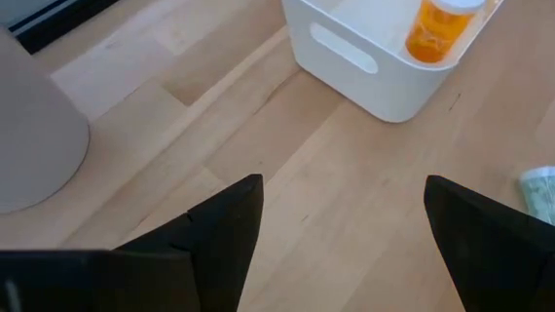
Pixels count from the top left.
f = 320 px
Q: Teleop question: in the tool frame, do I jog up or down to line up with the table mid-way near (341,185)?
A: In the end effector's frame, the vertical direction toward the table mid-way near (341,185) is down.
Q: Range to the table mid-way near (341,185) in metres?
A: Measured from the camera, the table mid-way near (341,185) is 0.233 m away.
